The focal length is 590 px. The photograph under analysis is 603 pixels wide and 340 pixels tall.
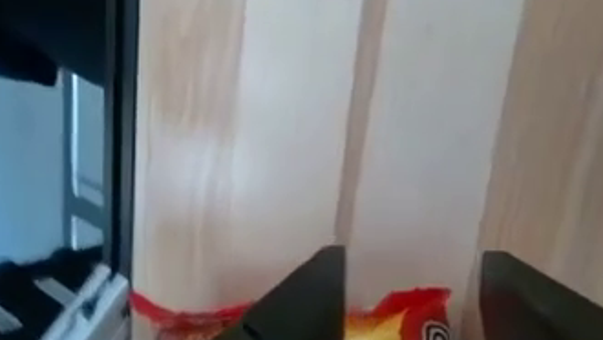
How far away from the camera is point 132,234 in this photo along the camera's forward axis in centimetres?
24.4

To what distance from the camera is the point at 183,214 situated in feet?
0.715

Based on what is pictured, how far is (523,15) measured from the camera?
0.128 meters

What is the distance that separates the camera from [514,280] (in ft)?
0.285

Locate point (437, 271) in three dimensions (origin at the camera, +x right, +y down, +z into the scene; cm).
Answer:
(3.5, 2.6, 15.2)

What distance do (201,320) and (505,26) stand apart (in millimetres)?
120

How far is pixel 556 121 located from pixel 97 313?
19.5cm

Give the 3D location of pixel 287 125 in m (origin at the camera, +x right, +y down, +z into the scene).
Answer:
(-0.004, -0.013, 0.179)

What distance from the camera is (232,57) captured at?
190 mm

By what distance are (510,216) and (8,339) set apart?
1.095 ft

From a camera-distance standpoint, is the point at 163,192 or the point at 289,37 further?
the point at 163,192

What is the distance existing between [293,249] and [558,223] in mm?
83

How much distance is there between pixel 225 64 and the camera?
192 mm

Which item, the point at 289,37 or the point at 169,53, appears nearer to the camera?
the point at 289,37

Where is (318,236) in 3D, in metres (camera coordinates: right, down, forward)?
(0.006, 0.020, 0.177)

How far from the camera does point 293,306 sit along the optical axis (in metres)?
0.079

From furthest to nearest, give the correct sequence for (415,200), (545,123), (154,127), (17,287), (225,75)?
(17,287) → (154,127) → (225,75) → (415,200) → (545,123)

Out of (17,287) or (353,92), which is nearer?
(353,92)

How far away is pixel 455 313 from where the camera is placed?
149 millimetres

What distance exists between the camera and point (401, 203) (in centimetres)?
15.6

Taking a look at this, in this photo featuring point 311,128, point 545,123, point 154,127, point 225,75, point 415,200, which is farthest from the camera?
point 154,127
